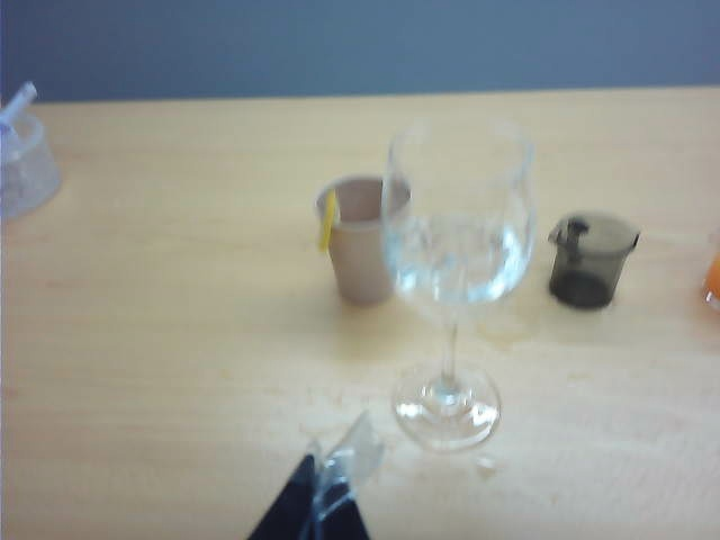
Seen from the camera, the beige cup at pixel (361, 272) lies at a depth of forty-one centimetres.
